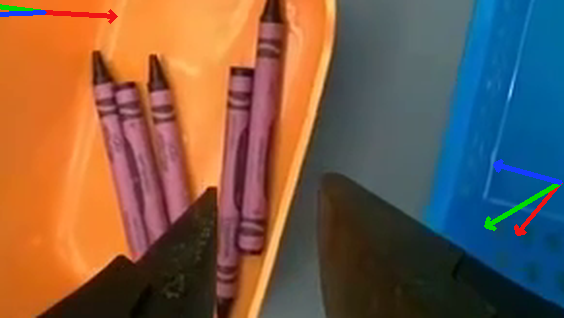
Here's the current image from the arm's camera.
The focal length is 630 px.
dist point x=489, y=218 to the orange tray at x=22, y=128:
15.2 cm
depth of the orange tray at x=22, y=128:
20.6 cm
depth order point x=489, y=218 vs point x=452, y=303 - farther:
Point x=489, y=218
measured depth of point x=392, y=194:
21.4 cm
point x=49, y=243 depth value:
23.5 cm
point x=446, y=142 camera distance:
15.2 cm
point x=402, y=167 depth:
21.3 cm
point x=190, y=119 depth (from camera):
22.3 cm
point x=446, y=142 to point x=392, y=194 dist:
6.4 cm
